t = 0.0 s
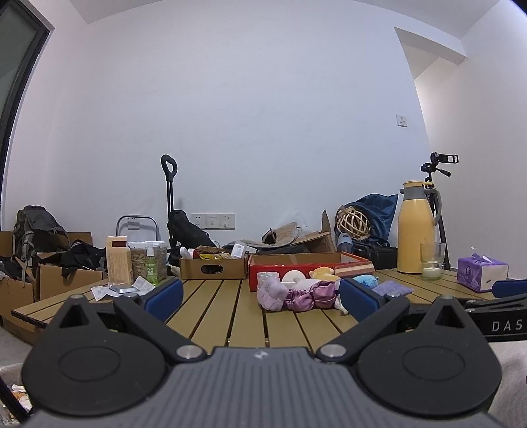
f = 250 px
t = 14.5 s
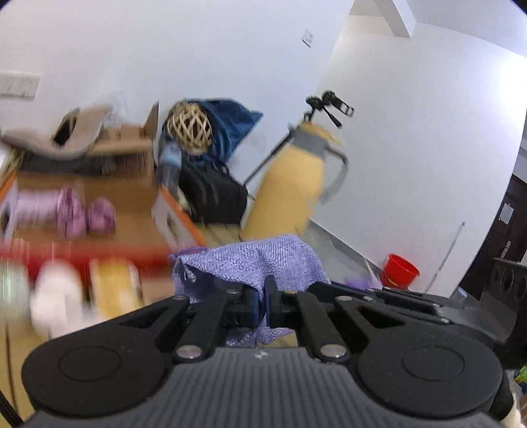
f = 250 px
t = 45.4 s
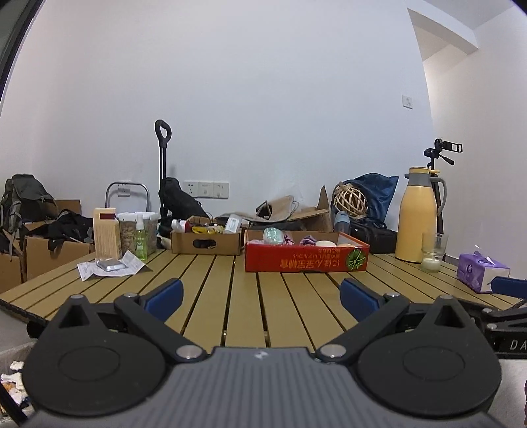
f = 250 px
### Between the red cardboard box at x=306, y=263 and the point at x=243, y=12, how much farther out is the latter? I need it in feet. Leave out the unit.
2.0

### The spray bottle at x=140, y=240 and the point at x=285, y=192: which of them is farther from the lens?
point at x=285, y=192

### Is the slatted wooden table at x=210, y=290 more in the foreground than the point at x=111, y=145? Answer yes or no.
Yes

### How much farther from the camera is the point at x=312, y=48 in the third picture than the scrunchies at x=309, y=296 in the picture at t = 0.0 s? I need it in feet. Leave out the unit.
2.6

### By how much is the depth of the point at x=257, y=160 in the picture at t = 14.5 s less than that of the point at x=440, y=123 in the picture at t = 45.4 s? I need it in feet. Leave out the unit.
2.5

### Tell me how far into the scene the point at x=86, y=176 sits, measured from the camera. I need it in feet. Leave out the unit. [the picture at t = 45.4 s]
4.1

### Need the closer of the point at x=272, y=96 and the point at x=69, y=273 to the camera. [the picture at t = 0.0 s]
point at x=69, y=273

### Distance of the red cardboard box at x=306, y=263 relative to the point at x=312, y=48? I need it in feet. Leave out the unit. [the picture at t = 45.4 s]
4.5

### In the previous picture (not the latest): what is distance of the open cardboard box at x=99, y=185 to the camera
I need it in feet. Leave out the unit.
1.3

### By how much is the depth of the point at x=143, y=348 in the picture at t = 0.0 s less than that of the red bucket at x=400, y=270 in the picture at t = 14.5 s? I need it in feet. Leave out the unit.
5.5

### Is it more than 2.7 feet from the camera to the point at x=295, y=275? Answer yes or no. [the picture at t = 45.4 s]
No

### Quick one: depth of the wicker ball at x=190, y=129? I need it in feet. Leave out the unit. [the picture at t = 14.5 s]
2.8

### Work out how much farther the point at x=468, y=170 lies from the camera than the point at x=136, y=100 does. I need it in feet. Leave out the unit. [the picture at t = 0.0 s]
1.2

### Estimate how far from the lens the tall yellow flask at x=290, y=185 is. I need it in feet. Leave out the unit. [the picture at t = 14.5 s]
1.6

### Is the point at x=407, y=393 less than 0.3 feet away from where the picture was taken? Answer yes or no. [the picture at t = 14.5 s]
Yes

